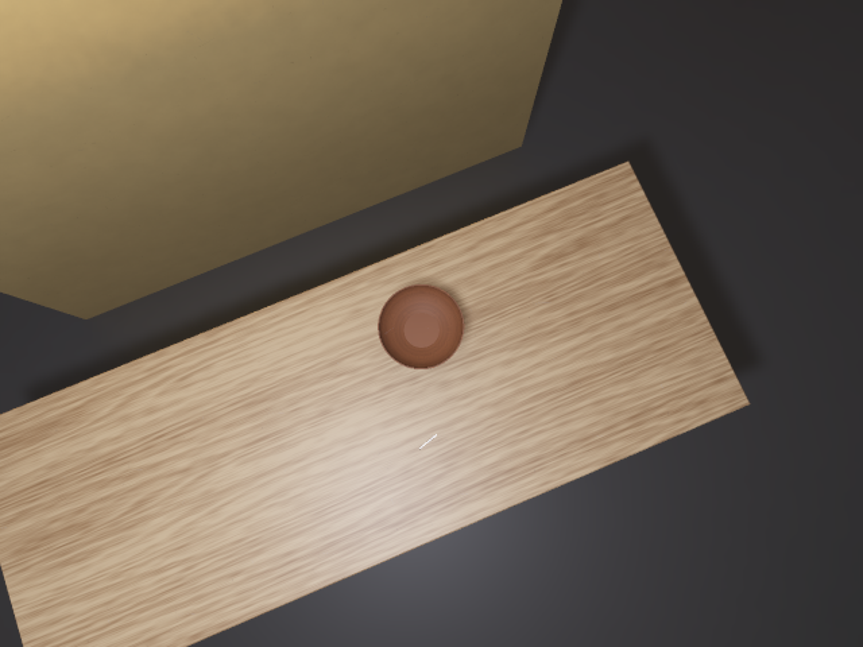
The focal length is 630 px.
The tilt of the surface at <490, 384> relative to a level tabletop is 0 degrees.
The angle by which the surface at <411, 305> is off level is 30 degrees.
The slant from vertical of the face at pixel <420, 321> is 90 degrees.
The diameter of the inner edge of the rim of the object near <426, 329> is 15.3 centimeters.
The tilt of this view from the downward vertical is 10 degrees.
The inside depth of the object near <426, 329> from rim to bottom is 4.3 centimeters.
